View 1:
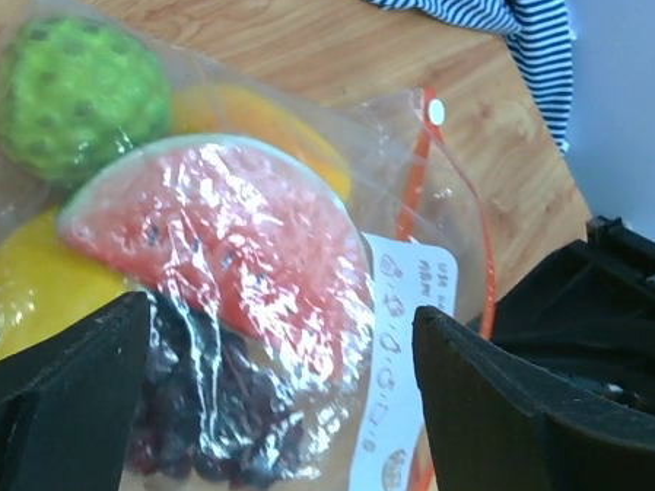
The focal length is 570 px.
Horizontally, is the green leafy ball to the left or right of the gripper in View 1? Left.
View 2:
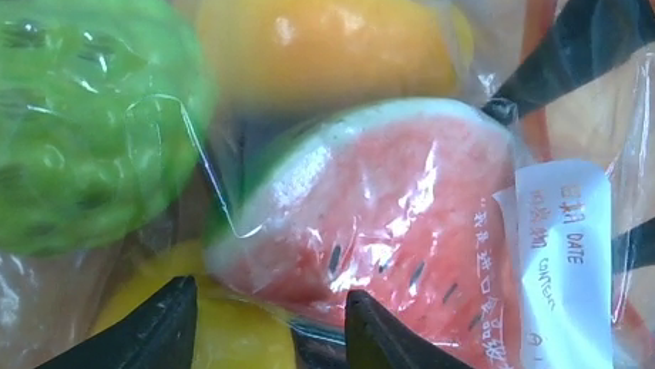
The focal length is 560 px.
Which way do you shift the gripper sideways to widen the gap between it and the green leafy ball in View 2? Right.
